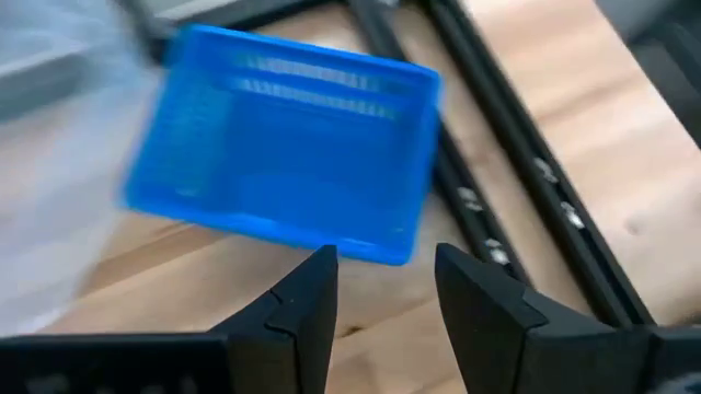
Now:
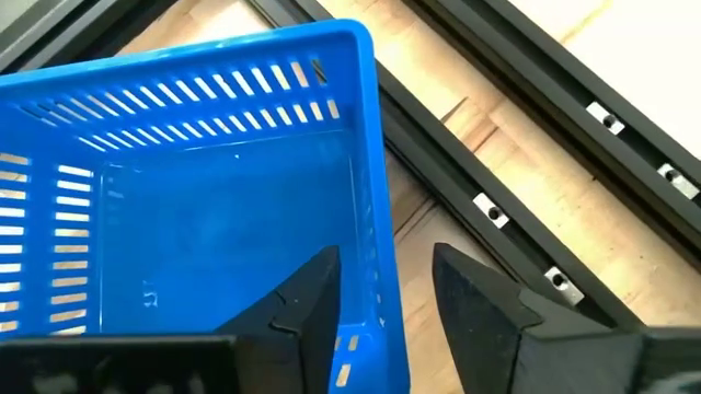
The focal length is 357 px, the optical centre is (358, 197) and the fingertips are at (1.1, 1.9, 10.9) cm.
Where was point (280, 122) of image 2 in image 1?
[359, 109]
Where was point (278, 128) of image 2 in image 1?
[355, 112]
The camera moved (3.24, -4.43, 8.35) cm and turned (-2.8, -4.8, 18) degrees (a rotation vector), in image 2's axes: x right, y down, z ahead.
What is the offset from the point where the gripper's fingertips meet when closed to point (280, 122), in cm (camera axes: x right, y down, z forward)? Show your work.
In image 1: (359, 109)
Lens distortion: small
With the camera's turn undone = (359, 109) rotated by (2.8, 4.8, -18) degrees = (358, 90)
Parallax in x = 358 - 280 = 78 px
Pixels from centre = 358 - 358 = 0 px
Depth = (focal length × move right - pixels from centre × move ahead) / parallax = (357 × 3.24 - 0 × 8.35) / 78 = (1156.68 - 0) / 78 = 1156.68 / 78 = 14.8 cm
Right of the camera = (x - centre x) × depth / focal length = (280 - 358) × 14.8 / 357 = -3.2 cm
Down from the camera = (y - centre y) × depth / focal length = (122 - 197) × 14.8 / 357 = -3.1 cm
From the fingertips = (right, down, depth) - fingertips = (-3.2, -3.1, 14.8) - (1.1, 1.9, 10.9) = (-4.3, -5.0, 3.9) cm
Would the fingertips close on that exact spot? no
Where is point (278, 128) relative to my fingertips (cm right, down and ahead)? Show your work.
In image 1: (355, 112)
Lens distortion: small
With the camera's turn undone = (355, 112) rotated by (2.8, 4.8, -18) degrees = (355, 94)
Parallax in x = 355 - 278 = 77 px
Pixels from centre = 355 - 358 = -3 px
Depth = (focal length × move right - pixels from centre × move ahead) / parallax = (357 × 3.24 - (-3) × 8.35) / 77 = (1156.68 - (-25.05)) / 77 = 1181.73 / 77 = 15.3 cm
Right of the camera = (x - centre x) × depth / focal length = (278 - 358) × 15.3 / 357 = -3.4 cm
Down from the camera = (y - centre y) × depth / focal length = (128 - 197) × 15.3 / 357 = -3.0 cm
From the fingertips = (right, down, depth) - fingertips = (-3.4, -3.0, 15.3) - (1.1, 1.9, 10.9) = (-4.5, -4.9, 4.4) cm
Would the fingertips close on that exact spot? no
